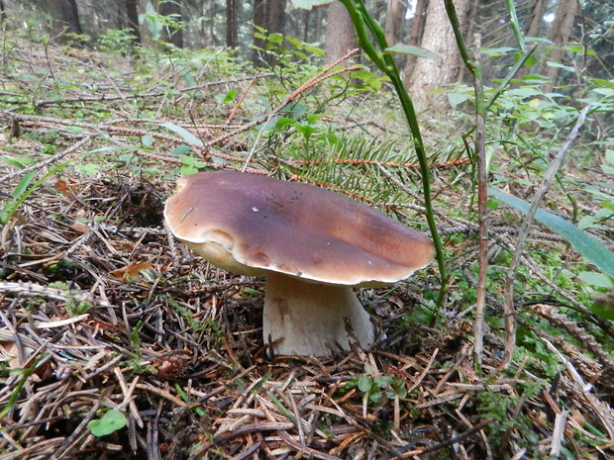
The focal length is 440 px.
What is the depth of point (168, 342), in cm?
20.4
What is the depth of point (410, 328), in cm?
21.4
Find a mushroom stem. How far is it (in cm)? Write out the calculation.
Location: (311, 317)
Edge pixels: (264, 308), (373, 328)
Size in pixels = √((373 − 264)² + (328 − 308)²) = 111 px
Real size ≈ 5.3 cm
Depth = focal length × real size / size in pixels = 440 × 5.3 / 111 = 21.0 cm
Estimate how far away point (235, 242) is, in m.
0.169
